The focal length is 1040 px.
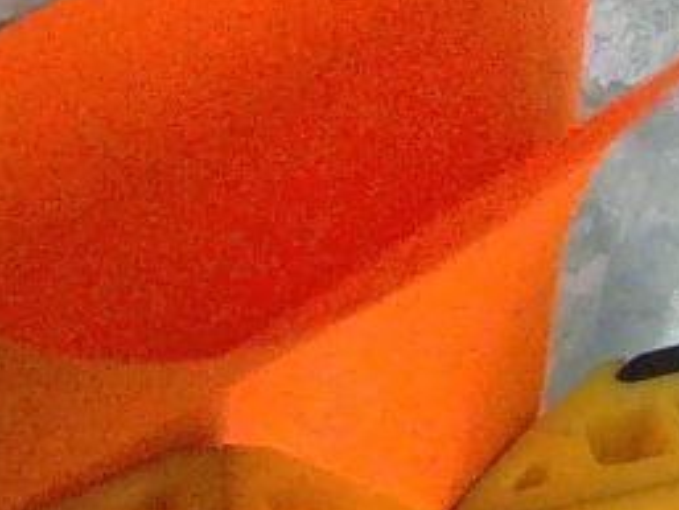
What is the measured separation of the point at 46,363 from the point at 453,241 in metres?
0.057

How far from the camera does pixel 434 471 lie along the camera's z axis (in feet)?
0.449

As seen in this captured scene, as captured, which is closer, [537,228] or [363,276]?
[363,276]

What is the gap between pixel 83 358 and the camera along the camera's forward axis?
0.238ft

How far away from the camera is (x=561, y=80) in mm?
125

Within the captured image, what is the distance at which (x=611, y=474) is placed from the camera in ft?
0.489

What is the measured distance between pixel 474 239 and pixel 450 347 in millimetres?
14

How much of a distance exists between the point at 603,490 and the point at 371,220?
0.067 meters

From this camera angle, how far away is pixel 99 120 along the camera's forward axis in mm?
65

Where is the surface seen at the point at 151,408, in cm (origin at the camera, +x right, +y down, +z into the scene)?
(-1.5, 1.2, 8.1)

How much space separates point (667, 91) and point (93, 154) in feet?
0.386

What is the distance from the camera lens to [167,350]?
8.0cm

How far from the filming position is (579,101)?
5.27 inches

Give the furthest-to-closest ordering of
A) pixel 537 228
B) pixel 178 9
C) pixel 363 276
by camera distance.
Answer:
pixel 537 228, pixel 363 276, pixel 178 9

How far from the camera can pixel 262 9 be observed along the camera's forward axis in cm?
7.5

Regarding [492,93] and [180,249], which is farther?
[492,93]

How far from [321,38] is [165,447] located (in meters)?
0.035

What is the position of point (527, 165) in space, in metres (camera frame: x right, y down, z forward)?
(0.022, -0.011, 0.126)

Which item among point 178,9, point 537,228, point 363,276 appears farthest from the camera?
point 537,228

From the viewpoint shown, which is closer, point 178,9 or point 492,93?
point 178,9

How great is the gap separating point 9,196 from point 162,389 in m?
0.025

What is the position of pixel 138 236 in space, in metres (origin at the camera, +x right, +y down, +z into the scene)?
(-0.014, -0.001, 0.073)

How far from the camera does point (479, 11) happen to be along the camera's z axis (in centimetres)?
10.1
